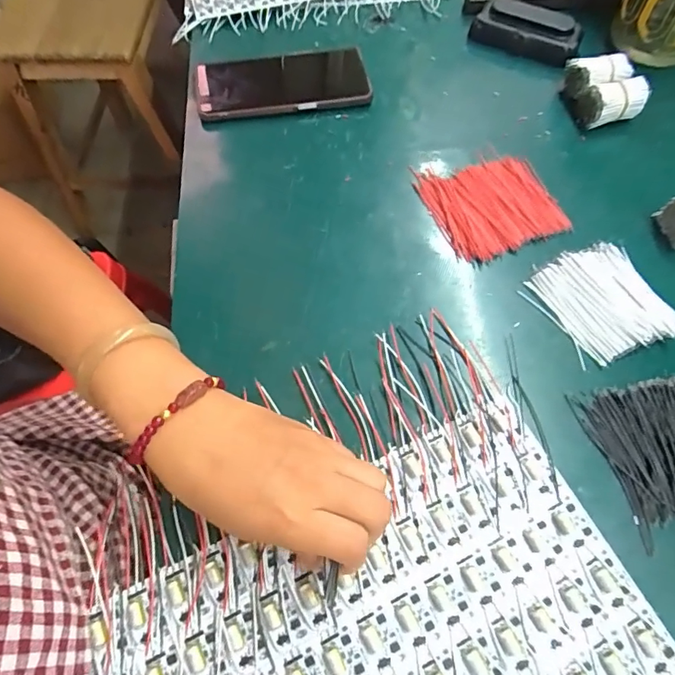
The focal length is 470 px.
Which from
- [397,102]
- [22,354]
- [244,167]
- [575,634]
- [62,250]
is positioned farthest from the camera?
[22,354]

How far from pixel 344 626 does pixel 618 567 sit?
166mm

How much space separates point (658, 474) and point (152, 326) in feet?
1.084

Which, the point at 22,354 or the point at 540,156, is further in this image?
the point at 22,354

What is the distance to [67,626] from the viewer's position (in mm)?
219

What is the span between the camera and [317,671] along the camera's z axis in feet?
0.849

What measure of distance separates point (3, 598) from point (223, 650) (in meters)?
0.122

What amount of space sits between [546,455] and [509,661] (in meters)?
0.120

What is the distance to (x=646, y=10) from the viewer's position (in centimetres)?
42.8

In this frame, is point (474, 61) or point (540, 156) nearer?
point (540, 156)

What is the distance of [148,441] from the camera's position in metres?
0.244

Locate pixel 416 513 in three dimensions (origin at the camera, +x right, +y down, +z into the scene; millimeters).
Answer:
(49, 110, 294)

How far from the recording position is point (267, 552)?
0.283 m

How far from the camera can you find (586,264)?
362mm

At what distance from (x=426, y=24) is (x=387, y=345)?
1.229 ft

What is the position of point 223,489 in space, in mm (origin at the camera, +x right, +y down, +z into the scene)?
(-57, 76, 235)

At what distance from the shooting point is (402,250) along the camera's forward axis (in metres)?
0.379

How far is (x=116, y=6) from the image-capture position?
1.078m

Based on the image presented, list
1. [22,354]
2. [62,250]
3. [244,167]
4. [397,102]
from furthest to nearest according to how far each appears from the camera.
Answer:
[22,354] → [397,102] → [244,167] → [62,250]

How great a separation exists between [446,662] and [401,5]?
0.592 metres

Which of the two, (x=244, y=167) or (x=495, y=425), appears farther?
(x=244, y=167)

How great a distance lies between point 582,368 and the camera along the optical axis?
335mm

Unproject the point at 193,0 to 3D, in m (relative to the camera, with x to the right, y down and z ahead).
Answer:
(-0.152, -0.357, 0.499)
